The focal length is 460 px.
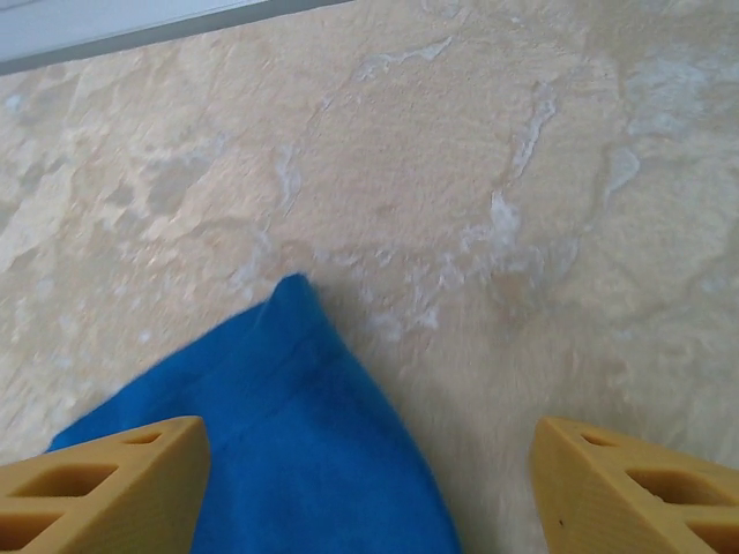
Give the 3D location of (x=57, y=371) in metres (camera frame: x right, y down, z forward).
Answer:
(-0.095, 0.030, 0.138)

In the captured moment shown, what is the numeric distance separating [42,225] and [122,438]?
0.098 m

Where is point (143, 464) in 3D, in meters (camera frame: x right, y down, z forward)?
(-0.036, 0.030, 0.072)

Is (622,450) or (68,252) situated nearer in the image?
(622,450)

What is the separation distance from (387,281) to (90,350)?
0.308 feet

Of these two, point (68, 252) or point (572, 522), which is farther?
point (68, 252)

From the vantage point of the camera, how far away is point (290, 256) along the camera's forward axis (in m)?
0.116

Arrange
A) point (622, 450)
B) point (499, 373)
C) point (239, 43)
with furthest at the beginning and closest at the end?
point (239, 43) → point (499, 373) → point (622, 450)

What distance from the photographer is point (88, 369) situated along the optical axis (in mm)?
134

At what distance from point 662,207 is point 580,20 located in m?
0.045

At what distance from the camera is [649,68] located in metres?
0.093

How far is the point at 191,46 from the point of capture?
0.431ft

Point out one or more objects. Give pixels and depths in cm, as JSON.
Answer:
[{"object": "metal rail", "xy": [117, 28], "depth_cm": 14.7}]

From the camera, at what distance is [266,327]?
11.3cm

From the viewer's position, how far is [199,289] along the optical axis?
0.124 m

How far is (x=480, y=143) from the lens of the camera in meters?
0.103

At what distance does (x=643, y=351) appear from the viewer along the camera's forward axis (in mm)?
90

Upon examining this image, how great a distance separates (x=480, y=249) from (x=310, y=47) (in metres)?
0.070
